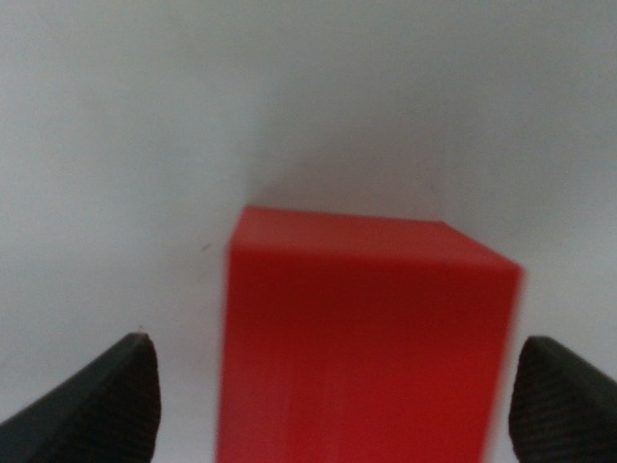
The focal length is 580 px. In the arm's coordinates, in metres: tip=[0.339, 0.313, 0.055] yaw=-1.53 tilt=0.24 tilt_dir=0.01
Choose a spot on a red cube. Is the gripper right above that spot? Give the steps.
Red cube: pixel (370, 297)
Spot straight below the gripper: (333, 383)
Error right in the picture ≈ 0.007 m
Error up in the picture ≈ 0.018 m
Picture right, in the arm's axes = (cos(yaw), sin(yaw)) = (cos(-1.53), sin(-1.53)) = (0.041, -0.999)
Picture up, in the arm's axes = (-sin(yaw), cos(yaw)) = (0.999, 0.041)
Move = error right * picture right + error up * picture up = 0.007 * (0.041, -0.999) + 0.018 * (0.999, 0.041) = (0.018, -0.006) m
New position = tip + move = (0.339, 0.313) + (0.018, -0.006) = (0.357, 0.307) m
Distance to move = sqrt(0.018^2 + (-0.006)^2) = 0.019 m
Lined up (within 0.02 m)? 0.019 < 0.02, so yes
